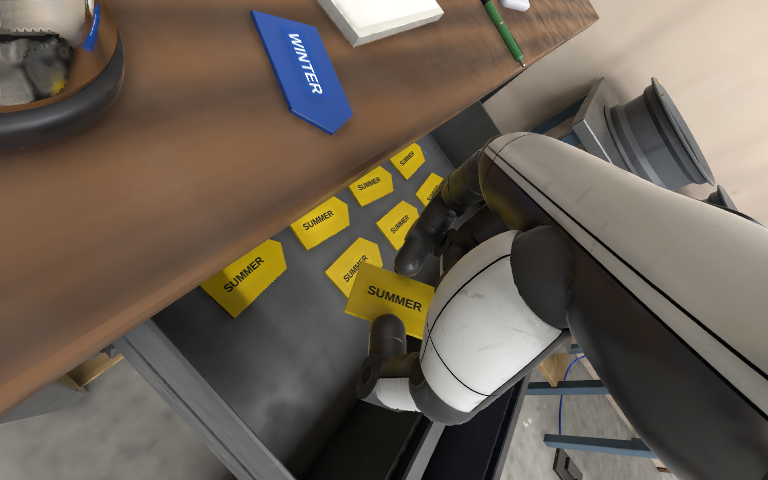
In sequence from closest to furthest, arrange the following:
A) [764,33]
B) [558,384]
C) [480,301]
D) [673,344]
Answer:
[673,344]
[480,301]
[764,33]
[558,384]

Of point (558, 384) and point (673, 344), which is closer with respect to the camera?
point (673, 344)

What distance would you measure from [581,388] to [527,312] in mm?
1566

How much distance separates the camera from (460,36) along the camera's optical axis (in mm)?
340

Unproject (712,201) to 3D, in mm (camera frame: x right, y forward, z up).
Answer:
(999, 1017, 117)

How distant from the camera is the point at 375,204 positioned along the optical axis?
0.389 meters

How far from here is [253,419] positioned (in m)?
0.239

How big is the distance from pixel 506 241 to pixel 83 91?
5.50 inches

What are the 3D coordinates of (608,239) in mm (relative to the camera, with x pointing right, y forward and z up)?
(55, 81, 0)

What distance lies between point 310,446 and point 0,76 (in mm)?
266

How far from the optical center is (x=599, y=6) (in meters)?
1.185

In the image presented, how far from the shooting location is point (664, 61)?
3.832ft

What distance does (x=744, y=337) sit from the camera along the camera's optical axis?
58 millimetres

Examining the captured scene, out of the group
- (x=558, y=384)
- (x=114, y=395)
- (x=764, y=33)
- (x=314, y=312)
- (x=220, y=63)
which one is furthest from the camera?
(x=558, y=384)

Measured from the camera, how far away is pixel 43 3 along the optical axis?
83 millimetres

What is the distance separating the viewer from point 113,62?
4.45 inches

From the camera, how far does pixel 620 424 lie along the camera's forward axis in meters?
2.038

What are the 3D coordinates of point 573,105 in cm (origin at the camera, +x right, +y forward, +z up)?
(75.1, 132.6, 53.3)

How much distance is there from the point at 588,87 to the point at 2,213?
64.58 inches

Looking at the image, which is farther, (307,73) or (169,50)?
(307,73)

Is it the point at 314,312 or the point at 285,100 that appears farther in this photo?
the point at 314,312

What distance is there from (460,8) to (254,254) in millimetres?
341

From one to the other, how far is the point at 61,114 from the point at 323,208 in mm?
241
